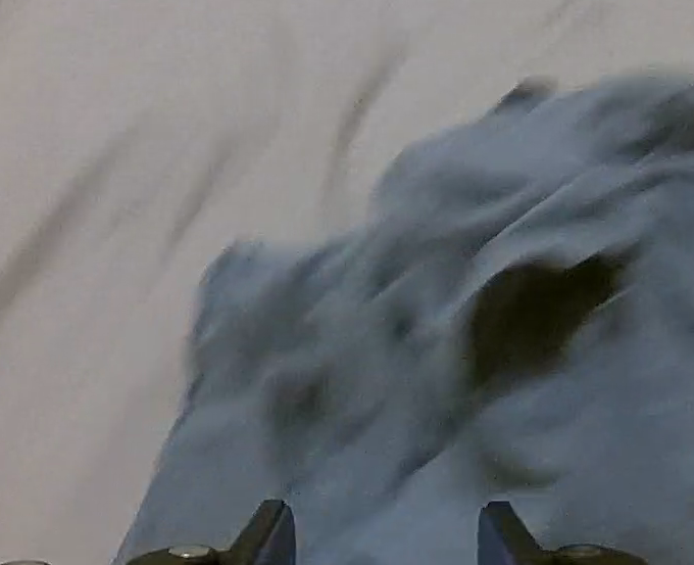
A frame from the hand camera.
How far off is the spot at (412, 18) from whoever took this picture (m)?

0.411 m

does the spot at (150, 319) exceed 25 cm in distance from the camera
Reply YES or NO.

YES

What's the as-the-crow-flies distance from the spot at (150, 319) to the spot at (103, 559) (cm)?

11.3 cm

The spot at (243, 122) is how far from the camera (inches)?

16.0 in

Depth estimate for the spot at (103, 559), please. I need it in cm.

29.5 cm

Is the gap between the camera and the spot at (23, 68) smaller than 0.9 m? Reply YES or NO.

YES

